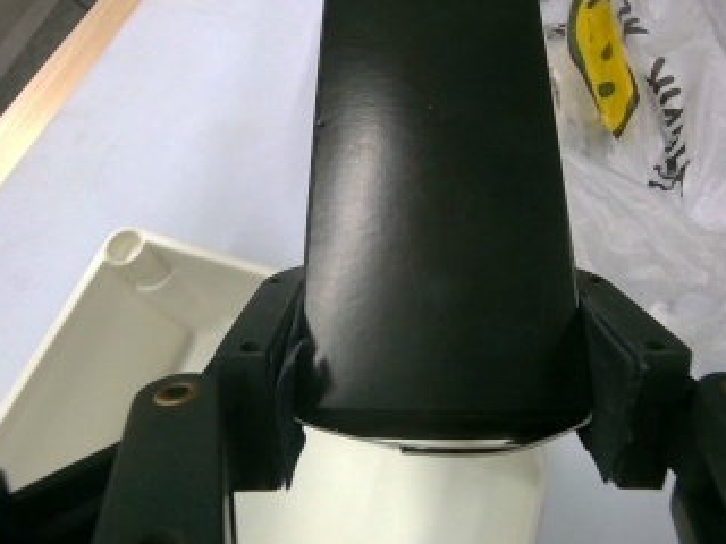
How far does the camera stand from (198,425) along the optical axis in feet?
0.207

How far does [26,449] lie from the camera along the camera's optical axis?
0.204m

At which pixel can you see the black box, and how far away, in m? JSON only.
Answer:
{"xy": [436, 205], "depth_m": 0.092}

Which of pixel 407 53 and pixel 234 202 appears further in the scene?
pixel 234 202

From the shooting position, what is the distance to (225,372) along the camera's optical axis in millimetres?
72

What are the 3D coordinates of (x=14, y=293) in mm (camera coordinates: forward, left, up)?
(314, 217, -13)

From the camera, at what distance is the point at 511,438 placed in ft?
0.263

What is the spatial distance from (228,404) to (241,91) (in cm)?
33.3

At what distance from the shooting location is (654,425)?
0.070m

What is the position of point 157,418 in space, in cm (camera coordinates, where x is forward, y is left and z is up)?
(6.5, 2.7, -1.9)

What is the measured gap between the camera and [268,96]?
0.357m

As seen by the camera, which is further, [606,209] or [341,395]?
[606,209]

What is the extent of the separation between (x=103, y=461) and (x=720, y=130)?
0.304 metres

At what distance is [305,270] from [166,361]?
0.208m

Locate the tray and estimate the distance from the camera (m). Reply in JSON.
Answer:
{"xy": [96, 350], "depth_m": 0.226}

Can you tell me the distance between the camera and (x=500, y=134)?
0.096 m

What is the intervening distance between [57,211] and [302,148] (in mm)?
169

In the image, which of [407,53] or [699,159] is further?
[699,159]

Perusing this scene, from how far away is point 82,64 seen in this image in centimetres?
39.7
